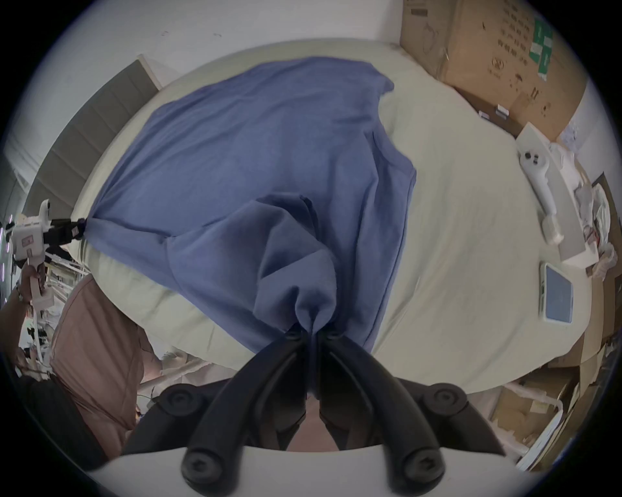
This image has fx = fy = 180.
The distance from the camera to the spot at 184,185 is 7.0 inches.
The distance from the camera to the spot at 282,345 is 3.2 inches.
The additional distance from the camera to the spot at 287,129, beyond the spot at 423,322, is 2.7 inches.
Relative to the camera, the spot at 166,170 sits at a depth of 7.6 inches.
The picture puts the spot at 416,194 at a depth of 5.8 inches.
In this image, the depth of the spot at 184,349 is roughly 5.1 inches.
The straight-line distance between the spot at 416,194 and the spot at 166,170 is 12.2 inches.
